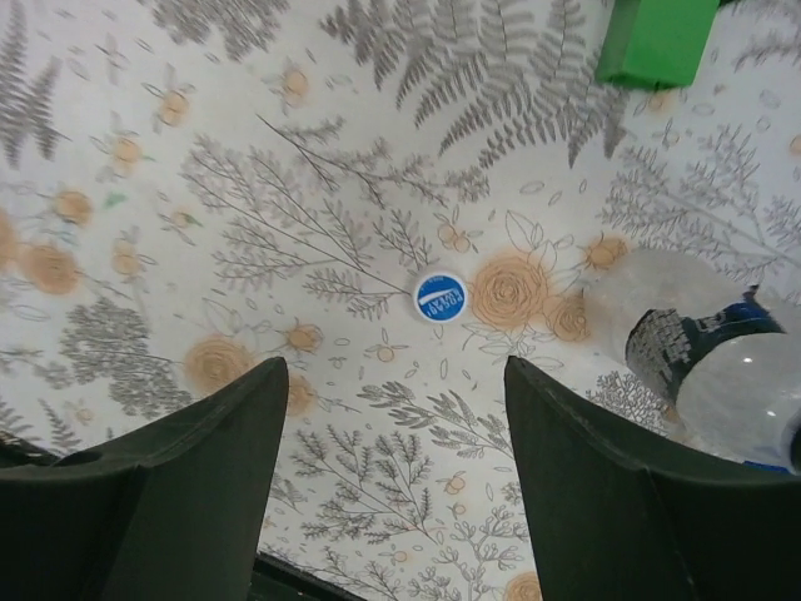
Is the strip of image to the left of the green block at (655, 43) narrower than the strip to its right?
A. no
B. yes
A
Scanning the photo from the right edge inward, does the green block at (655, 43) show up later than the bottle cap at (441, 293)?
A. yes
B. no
B
